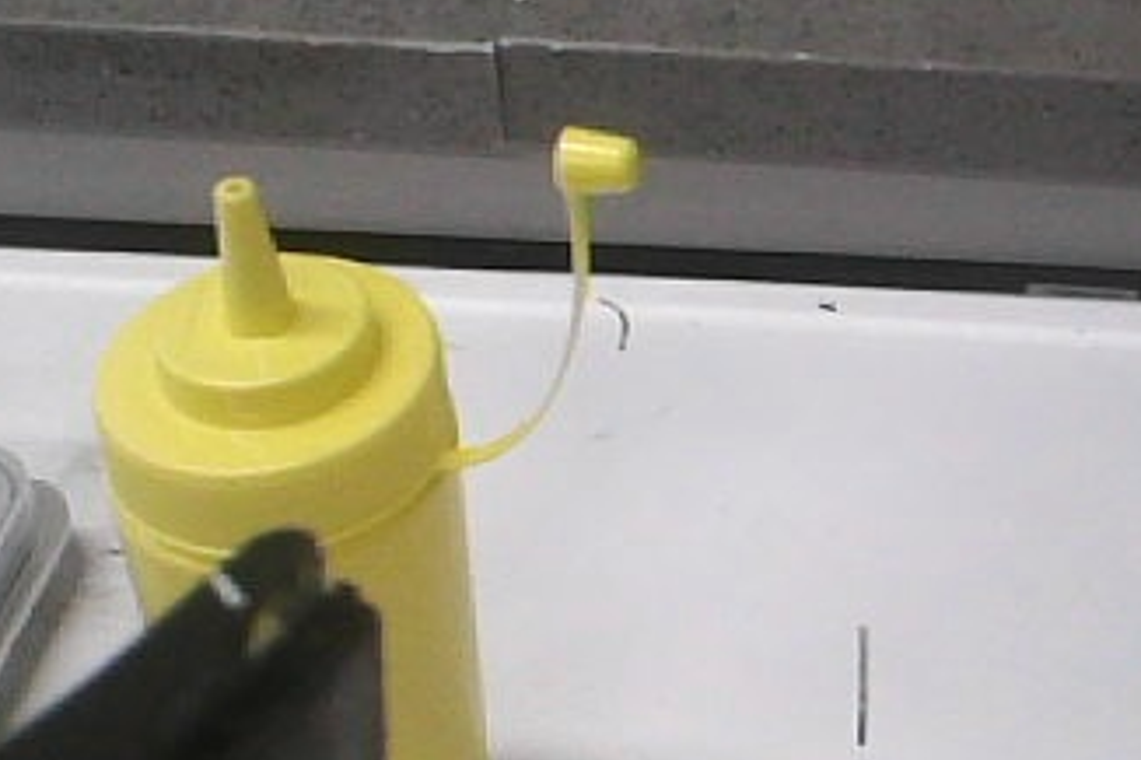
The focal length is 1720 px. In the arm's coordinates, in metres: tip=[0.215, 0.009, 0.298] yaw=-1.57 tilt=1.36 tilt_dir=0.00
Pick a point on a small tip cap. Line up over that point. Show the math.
Small tip cap: at (593, 166)
Spot straight below the gripper: below the image
Error right in the image ≈ -0.034 m
Error up in the image ≈ 0.144 m
Image right, in the arm's axes = (cos(yaw), sin(yaw)) = (cos(-1.57), sin(-1.57)) = (0.001, -1.000)
Image up, in the arm's axes = (-sin(yaw), cos(yaw)) = (1.000, 0.001)
Move = error right * image right + error up * image up = -0.034 * (0.001, -1.000) + 0.144 * (1.000, 0.001) = (0.144, 0.034) m
Goal = tip + move = (0.215, 0.009) + (0.144, 0.034) = (0.359, 0.043) m
Length of the move = sqrt(0.144^2 + 0.034^2) = 0.148 m
Lined up already (within 0.02 m)? 0.148 >= 0.02, so no
